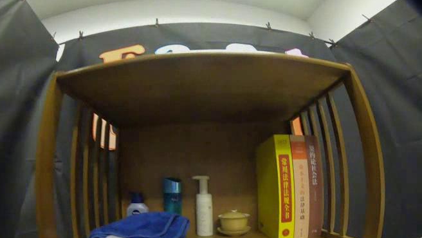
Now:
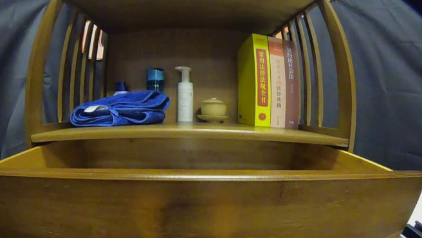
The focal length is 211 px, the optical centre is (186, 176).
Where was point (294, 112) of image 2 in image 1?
[318, 219]
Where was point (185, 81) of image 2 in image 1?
[204, 193]
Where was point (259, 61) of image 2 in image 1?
[282, 171]
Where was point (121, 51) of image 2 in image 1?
[133, 151]
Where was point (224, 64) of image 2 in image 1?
[242, 164]
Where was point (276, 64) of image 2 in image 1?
[300, 170]
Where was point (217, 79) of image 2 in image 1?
[235, 181]
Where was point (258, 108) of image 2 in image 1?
[282, 224]
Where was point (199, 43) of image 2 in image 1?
[214, 141]
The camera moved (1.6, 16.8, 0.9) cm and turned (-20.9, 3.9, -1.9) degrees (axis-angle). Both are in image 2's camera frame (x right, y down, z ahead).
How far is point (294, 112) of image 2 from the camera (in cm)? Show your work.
In image 1: (318, 219)
Lens distortion: too large to triangulate
Depth ≈ 51.8 cm
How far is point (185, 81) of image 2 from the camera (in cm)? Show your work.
In image 1: (204, 193)
Lens distortion: too large to triangulate
Depth ≈ 62.9 cm
